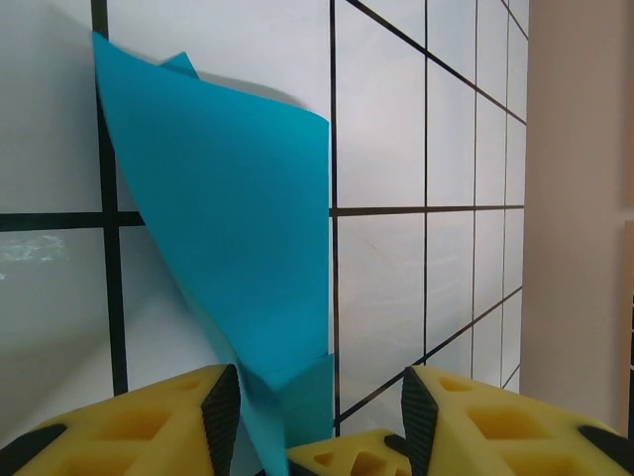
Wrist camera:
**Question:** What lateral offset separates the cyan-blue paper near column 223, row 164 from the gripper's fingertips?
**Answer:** Left: 32 millimeters.

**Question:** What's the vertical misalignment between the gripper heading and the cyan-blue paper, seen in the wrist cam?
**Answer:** Up: 37 millimeters.

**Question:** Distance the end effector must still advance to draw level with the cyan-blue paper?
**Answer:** 59 millimeters.

